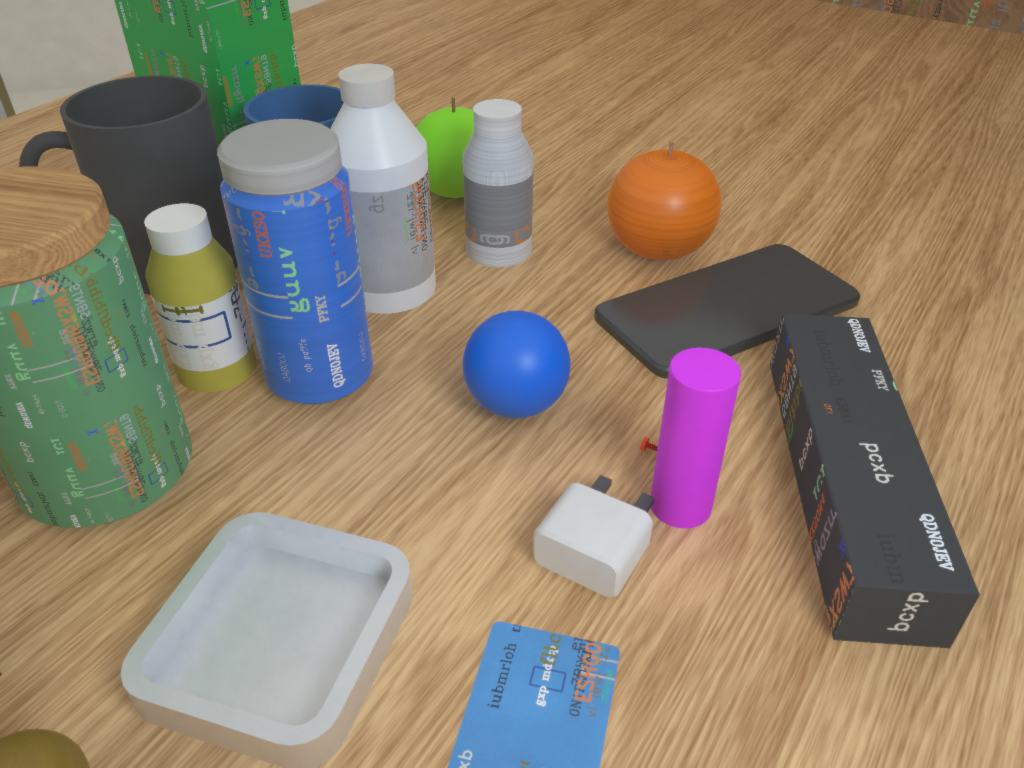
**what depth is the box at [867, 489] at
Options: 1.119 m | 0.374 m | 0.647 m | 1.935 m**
0.374 m

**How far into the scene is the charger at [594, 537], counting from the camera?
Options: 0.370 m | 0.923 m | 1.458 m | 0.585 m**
0.370 m

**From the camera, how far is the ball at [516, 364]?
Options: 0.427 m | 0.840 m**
0.427 m

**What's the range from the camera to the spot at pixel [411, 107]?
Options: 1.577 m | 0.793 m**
0.793 m

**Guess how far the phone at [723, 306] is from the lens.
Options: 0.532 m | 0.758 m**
0.532 m

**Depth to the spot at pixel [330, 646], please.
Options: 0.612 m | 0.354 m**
0.354 m

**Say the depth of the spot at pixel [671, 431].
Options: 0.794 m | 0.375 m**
0.375 m

